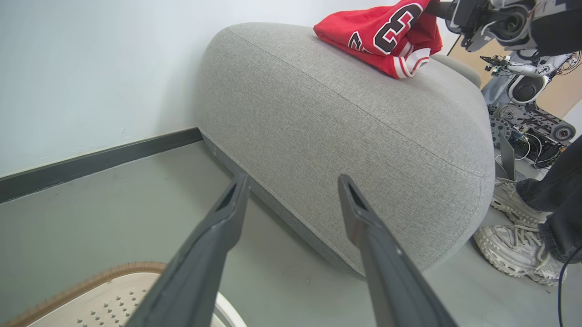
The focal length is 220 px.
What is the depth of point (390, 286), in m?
0.06
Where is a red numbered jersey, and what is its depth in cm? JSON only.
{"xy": [377, 36], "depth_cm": 32.7}
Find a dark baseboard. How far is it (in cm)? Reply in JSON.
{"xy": [90, 161], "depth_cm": 42.5}
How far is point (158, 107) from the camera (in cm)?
47.5
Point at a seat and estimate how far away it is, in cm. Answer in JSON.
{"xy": [341, 114], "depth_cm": 29.8}
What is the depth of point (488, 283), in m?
0.57
